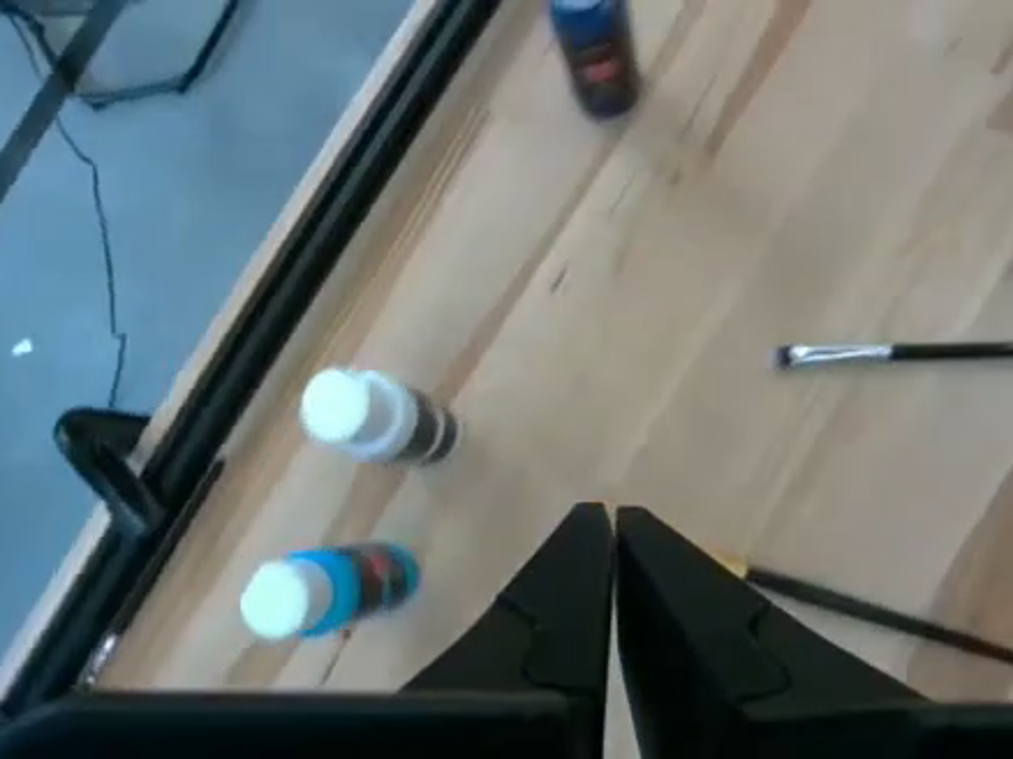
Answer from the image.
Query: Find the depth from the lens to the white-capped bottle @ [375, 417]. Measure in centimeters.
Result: 27.6 cm.
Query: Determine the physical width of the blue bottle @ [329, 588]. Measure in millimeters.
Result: 32 mm.
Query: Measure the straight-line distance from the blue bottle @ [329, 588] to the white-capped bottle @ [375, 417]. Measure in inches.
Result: 2.6 in.
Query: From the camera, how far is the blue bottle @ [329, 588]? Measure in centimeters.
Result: 28.0 cm.
